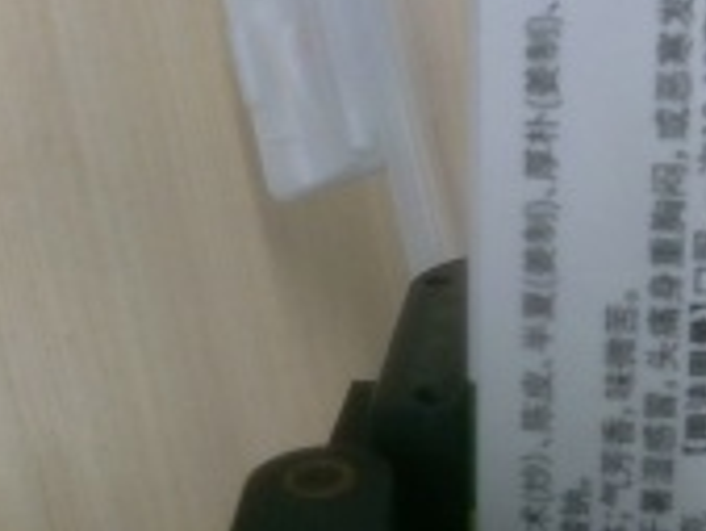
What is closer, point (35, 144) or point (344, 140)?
point (344, 140)

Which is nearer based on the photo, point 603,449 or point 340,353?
point 603,449

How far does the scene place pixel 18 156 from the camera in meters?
0.296

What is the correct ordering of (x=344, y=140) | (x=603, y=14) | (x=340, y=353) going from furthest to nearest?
(x=340, y=353) > (x=344, y=140) > (x=603, y=14)

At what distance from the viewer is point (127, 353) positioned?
0.975 ft

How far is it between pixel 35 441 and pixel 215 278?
0.076 meters

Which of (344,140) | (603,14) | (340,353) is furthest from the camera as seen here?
(340,353)

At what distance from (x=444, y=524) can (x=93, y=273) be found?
0.236 m

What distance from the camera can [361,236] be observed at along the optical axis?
28.4 cm

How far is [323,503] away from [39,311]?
0.247m

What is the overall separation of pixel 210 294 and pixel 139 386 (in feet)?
0.120

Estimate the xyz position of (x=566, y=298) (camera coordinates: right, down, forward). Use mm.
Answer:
(15, 2, 62)

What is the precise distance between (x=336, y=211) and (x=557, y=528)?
0.725 ft

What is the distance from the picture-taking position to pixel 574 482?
66 millimetres

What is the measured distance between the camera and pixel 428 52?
276 millimetres

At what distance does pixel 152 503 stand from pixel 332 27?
0.181 m

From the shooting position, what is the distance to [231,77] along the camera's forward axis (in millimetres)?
285

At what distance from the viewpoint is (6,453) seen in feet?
1.002

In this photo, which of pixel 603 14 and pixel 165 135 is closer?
pixel 603 14

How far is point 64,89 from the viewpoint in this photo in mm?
292

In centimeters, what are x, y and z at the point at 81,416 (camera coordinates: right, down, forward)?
(-8.2, 4.7, 30.1)

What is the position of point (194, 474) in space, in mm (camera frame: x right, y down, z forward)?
(-48, 65, 298)

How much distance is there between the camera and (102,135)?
29.2 centimetres
